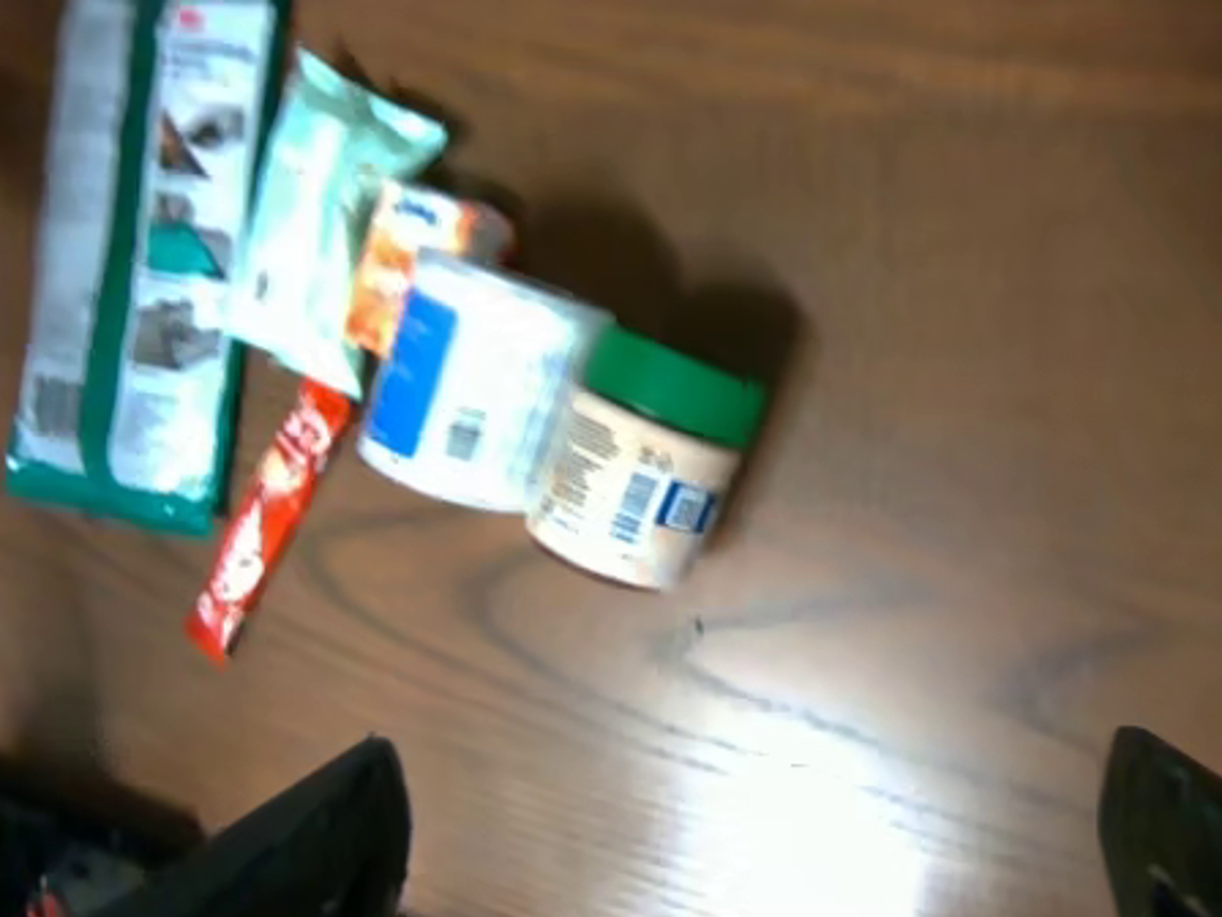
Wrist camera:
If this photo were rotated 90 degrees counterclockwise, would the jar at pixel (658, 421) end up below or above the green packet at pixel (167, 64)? above
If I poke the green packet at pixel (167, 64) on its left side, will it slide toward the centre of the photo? yes
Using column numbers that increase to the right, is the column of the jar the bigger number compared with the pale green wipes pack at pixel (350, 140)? yes
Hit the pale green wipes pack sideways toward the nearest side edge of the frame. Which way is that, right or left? left
